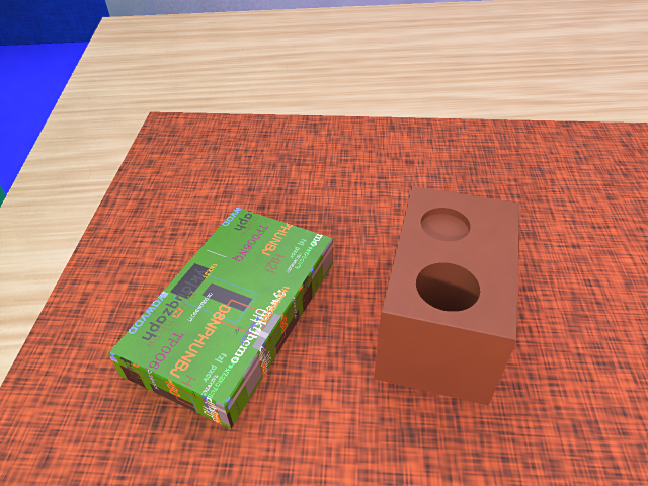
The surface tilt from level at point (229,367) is 0 deg.
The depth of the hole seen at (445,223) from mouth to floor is 0.4 centimeters.
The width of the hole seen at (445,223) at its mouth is 2.5 centimeters.
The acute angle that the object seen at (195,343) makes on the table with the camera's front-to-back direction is 26 deg.
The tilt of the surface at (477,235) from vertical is 90 deg.
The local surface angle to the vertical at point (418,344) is 0 deg.
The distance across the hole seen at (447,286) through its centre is 2.9 centimeters.
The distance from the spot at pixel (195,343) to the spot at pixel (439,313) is 11.9 centimeters.
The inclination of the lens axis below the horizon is 46 deg.
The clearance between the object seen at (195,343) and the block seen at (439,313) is 4.0 centimeters.
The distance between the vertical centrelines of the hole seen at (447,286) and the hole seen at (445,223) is 4.1 centimeters.
